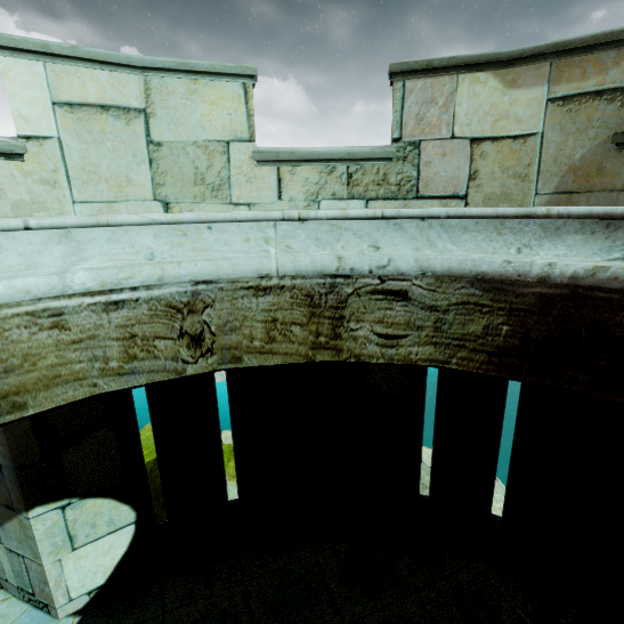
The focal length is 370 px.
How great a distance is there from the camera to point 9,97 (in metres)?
3.12

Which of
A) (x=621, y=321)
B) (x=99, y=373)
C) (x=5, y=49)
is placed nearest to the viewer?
(x=621, y=321)

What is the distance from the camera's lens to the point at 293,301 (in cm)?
156

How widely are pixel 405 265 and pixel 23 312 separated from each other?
1.35 metres

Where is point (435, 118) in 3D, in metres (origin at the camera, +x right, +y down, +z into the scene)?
(1.27, -2.00, 3.69)

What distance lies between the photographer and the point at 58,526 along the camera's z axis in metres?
4.10

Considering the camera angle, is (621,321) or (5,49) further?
(5,49)

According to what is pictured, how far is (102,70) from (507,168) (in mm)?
3959

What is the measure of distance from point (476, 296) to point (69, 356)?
154 cm

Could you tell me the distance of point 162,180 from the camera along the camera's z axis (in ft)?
12.5

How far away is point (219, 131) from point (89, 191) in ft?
4.57

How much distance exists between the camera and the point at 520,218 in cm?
133

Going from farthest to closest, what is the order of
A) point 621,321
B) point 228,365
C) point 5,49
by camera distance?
point 5,49 → point 228,365 → point 621,321

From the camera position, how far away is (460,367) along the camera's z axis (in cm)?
153

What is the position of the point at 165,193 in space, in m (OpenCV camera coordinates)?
(-1.52, -1.24, 3.84)

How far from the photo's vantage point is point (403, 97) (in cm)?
373

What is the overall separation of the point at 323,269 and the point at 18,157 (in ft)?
10.9

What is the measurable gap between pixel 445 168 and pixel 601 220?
113 inches

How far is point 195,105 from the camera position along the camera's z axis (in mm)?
3685

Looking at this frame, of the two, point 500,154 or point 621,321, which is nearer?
point 621,321

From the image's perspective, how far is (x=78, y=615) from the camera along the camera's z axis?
4.38 metres

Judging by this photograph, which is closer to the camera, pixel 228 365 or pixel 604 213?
pixel 604 213

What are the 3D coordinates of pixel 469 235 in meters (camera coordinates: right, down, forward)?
(0.63, -0.30, 1.42)
